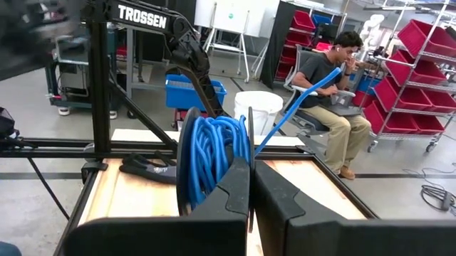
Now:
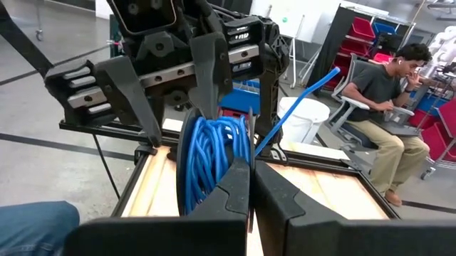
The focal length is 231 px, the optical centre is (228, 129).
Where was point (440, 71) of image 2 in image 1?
[371, 55]
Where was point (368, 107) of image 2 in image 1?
[316, 93]
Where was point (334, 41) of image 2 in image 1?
[280, 34]
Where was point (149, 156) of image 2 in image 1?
[99, 172]
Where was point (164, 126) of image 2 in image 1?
[113, 138]
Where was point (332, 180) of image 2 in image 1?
[290, 166]
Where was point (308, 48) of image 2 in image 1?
[256, 42]
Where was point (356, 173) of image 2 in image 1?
[311, 157]
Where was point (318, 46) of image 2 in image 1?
[265, 40]
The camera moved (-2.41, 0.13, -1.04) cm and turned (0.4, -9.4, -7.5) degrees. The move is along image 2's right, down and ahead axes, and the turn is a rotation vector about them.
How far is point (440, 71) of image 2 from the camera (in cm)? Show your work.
Match in image 1: (371, 55)
Lens distortion: small
Corrected for the turn = (371, 55) rotated by (-0.4, 9.4, 7.5) degrees = (440, 72)
Shift in y = 72 - 71 = 1 px, too small to triangulate
Estimated depth ≈ 282.9 cm
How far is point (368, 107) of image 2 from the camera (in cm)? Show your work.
Match in image 1: (316, 93)
Lens distortion: small
Corrected for the turn = (316, 93) rotated by (-0.4, 9.4, 7.5) degrees = (367, 107)
Shift in x = 367 - 368 = -1 px, too small to triangulate
Estimated depth ≈ 187.6 cm
